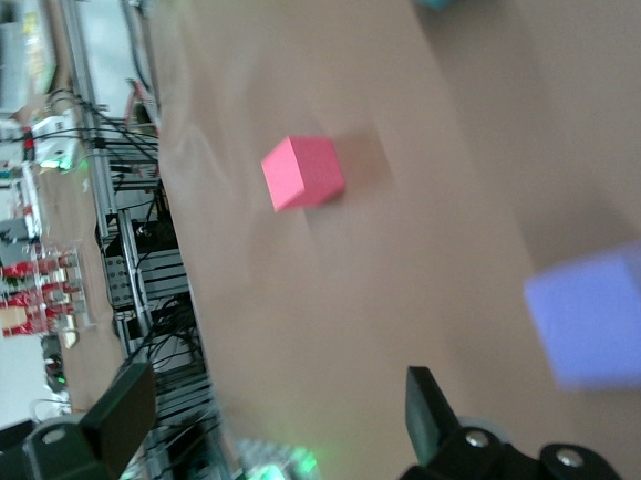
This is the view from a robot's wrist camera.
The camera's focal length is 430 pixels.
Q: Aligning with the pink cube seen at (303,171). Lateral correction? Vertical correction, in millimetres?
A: right: 4 / up: 76
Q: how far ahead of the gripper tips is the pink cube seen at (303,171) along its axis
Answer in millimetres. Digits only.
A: 282
